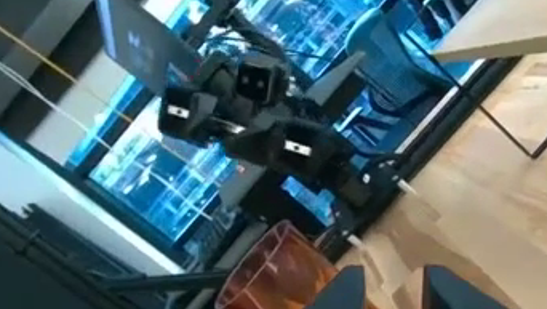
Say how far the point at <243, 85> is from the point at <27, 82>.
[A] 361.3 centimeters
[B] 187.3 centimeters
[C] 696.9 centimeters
A
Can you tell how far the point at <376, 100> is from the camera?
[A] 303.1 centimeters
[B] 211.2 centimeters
A
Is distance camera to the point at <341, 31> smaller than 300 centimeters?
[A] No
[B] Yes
A
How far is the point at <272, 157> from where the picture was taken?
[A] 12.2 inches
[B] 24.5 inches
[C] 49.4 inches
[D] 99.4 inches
B
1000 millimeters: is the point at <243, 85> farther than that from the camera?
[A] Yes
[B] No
B
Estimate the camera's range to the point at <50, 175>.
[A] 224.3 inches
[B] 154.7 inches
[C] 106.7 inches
B
